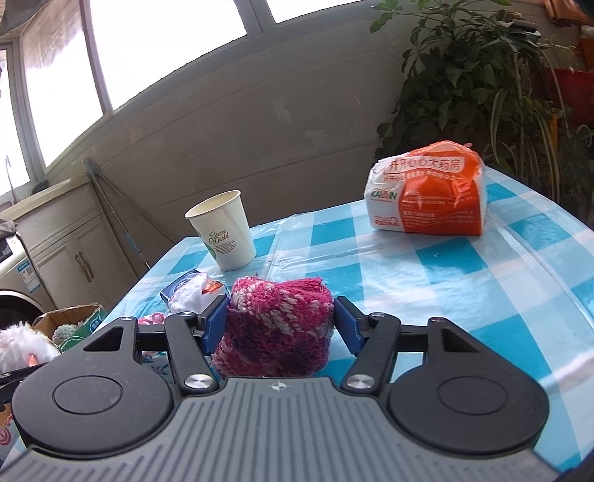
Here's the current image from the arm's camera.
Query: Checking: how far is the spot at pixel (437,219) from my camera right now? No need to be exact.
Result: About 22 cm
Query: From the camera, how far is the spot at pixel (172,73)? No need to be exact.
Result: About 84 cm
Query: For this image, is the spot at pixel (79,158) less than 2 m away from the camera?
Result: Yep
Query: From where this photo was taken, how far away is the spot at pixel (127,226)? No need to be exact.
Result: About 115 cm
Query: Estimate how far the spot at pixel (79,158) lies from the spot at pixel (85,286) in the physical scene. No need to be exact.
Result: About 64 cm
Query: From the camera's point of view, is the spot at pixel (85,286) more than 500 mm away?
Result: Yep
